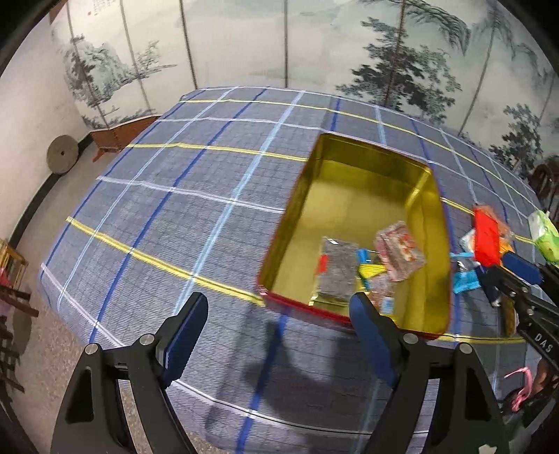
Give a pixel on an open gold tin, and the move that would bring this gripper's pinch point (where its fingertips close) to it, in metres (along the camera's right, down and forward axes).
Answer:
(353, 182), offset (0.107, -0.114, 0.157)

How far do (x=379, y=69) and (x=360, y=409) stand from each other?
3.581 feet

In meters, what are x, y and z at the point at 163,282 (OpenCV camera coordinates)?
(-0.127, 0.050, 0.209)

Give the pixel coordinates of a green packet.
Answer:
(543, 234)

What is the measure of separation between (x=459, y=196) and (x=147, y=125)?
1.758 meters

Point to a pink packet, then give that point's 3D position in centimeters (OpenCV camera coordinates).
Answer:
(398, 251), at (11.0, 1.3, 17.5)

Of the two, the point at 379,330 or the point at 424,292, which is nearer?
the point at 379,330

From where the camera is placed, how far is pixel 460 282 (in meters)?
0.187

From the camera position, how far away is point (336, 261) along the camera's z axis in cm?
19.1

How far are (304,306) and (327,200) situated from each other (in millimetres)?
158

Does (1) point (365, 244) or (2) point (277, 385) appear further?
(1) point (365, 244)

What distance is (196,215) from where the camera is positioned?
0.258 metres

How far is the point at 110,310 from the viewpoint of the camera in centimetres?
18.6

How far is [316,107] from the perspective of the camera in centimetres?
42.9

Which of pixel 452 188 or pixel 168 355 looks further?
pixel 452 188

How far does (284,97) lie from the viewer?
1.522 feet

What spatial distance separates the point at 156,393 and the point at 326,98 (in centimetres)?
61.0

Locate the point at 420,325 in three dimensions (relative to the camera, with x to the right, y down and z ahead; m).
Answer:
(0.149, 0.092, 0.177)

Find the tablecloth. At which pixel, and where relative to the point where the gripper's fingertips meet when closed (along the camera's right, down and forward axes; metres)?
(168, 210), offset (-0.150, -0.072, 0.134)

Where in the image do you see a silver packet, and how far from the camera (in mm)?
(335, 272), 185 mm

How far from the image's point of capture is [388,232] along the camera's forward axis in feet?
0.600

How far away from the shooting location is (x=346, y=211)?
0.259m

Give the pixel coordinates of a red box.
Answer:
[486,241]
